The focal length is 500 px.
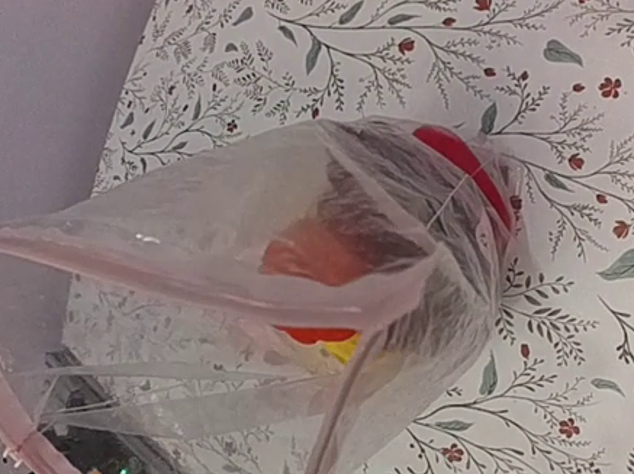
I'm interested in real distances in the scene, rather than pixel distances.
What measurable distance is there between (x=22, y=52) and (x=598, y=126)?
68.2 cm

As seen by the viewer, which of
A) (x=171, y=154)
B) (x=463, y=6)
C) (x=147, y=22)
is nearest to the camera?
(x=463, y=6)

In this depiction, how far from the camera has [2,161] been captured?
595mm

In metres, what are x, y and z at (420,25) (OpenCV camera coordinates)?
(0.084, -0.179, 0.385)

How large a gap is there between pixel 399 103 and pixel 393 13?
9.0 centimetres

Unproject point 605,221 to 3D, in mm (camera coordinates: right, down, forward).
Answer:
(188, -12, 286)

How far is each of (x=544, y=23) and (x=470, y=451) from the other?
32.4 centimetres

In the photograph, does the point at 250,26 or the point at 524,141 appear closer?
the point at 524,141

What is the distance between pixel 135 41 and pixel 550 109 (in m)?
0.63

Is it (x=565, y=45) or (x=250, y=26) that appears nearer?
(x=565, y=45)

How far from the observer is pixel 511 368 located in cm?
31.3

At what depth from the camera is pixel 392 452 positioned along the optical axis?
35.8 cm

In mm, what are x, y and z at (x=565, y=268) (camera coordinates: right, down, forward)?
(164, 20, 299)

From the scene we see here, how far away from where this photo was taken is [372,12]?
41.7cm

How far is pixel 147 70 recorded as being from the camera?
62.3 cm

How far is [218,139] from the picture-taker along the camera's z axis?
1.686 ft

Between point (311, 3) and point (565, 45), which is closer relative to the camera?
point (565, 45)

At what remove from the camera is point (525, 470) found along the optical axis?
295 millimetres

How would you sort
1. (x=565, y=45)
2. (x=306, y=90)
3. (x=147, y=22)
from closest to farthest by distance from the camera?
1. (x=565, y=45)
2. (x=306, y=90)
3. (x=147, y=22)

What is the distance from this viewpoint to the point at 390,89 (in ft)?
1.30

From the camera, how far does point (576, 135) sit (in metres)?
0.30

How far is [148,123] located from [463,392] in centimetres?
49.0

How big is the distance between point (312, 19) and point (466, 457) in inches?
16.30
